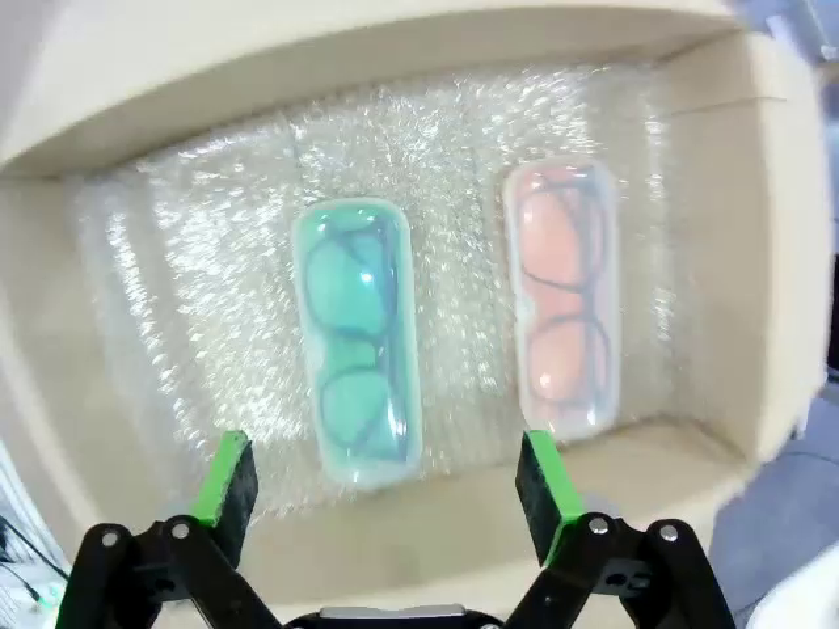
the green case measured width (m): 0.062
